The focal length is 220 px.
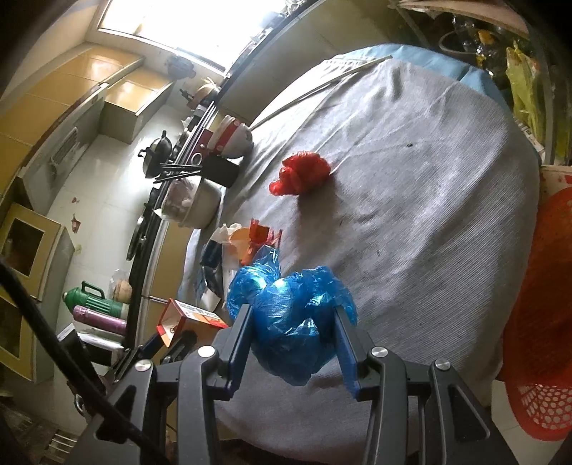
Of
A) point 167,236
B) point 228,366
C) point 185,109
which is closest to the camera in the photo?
point 228,366

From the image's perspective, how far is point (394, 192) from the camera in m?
0.19

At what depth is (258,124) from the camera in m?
0.62

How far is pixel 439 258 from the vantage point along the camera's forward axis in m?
0.14

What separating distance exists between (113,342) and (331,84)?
1.12 m

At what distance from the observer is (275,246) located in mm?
315

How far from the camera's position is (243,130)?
20.65 inches

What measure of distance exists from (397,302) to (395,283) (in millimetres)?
16

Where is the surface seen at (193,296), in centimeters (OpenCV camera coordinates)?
(-25.7, 11.8, 54.3)

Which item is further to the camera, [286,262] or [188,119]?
[188,119]

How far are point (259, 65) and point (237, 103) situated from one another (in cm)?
34.7

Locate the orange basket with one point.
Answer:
[536, 322]

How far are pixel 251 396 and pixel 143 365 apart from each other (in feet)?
0.80

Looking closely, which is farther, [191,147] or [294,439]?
[191,147]

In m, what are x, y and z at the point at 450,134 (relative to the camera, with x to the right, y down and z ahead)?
(0.152, -0.111, 0.143)

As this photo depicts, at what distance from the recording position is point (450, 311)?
119 mm

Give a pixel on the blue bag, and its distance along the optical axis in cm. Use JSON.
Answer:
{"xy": [291, 311], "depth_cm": 11.0}

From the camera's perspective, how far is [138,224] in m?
0.75

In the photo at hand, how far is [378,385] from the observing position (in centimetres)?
6.0
